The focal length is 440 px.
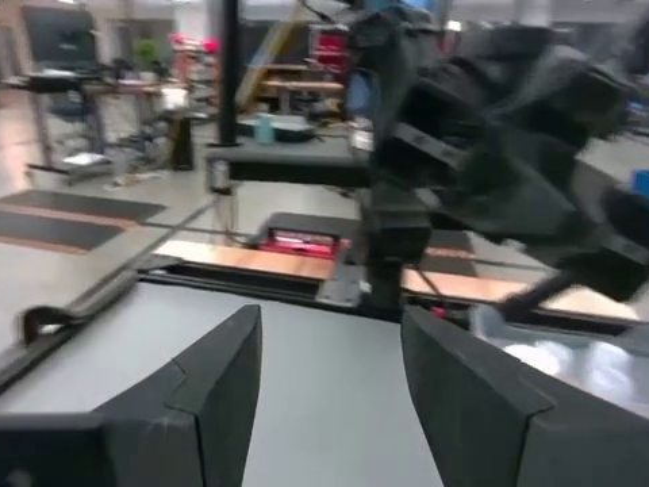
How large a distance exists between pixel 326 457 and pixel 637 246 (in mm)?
290

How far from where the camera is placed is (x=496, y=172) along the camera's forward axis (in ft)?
0.81

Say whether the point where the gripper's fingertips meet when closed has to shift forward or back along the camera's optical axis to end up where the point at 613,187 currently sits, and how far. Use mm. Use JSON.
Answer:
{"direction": "forward", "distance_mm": 159}

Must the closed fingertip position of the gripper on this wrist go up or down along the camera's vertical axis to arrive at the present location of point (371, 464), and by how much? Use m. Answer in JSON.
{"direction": "down", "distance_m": 0.176}

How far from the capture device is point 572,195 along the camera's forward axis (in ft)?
0.85

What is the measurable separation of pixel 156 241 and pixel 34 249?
73.6cm

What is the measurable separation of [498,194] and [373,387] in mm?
296

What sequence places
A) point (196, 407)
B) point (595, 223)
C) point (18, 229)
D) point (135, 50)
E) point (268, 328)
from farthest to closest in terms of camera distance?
point (135, 50)
point (18, 229)
point (268, 328)
point (595, 223)
point (196, 407)

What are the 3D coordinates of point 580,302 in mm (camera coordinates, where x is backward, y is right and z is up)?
(-651, 366, -85)

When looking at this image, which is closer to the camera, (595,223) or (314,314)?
(595,223)

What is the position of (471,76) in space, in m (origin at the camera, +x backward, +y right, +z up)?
(-0.314, 0.102, 0.117)

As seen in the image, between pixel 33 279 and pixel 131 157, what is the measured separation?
2.28m

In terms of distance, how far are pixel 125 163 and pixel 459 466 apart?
463.9 cm

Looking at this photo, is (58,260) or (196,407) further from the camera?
(58,260)

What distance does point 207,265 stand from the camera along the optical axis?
2.277ft

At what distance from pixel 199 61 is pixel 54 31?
1646mm

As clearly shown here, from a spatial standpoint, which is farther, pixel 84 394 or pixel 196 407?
pixel 84 394

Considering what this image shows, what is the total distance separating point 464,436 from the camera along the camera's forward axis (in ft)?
0.25

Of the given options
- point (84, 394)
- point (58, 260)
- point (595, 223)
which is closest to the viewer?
point (595, 223)

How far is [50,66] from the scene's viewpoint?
3.46m

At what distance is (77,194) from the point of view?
139.38 inches

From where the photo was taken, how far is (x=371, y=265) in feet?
1.93

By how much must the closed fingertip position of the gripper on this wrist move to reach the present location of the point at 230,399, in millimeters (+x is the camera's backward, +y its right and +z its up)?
(36, -18, -7)

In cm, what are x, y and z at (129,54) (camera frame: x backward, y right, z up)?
(-447.9, -206.9, 199.5)

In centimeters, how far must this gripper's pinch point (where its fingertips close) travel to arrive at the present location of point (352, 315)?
49.9

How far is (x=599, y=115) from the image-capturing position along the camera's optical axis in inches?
10.41

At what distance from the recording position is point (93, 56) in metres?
3.73
